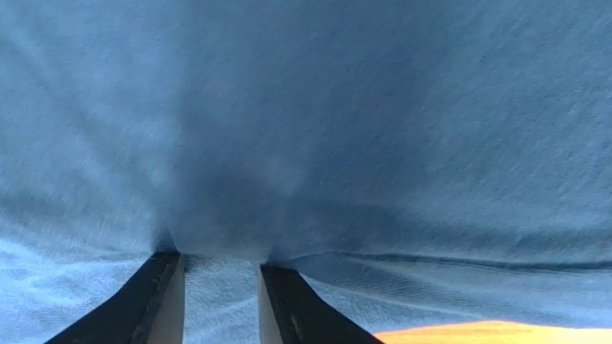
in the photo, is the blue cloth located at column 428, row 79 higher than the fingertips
Yes.
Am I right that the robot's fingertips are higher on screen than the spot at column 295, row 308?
Yes.
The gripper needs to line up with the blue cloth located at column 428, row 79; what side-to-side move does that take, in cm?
Looks like 3.6 centimetres right.
